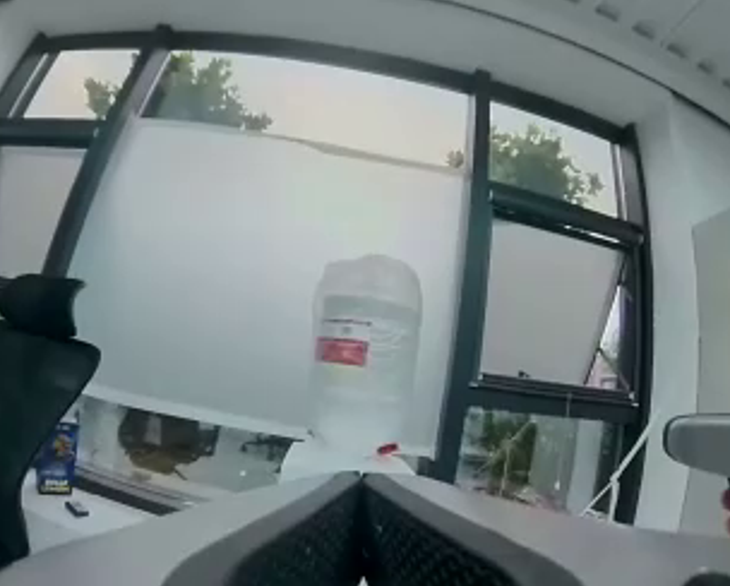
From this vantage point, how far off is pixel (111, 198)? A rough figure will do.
Around 1.42 metres.

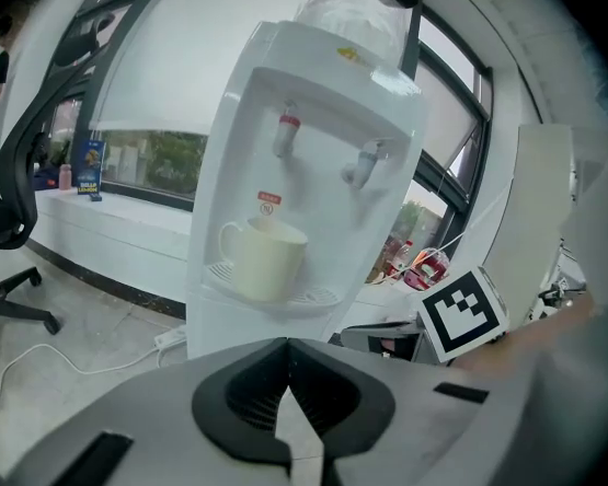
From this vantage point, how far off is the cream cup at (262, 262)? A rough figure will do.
Around 0.18 metres.

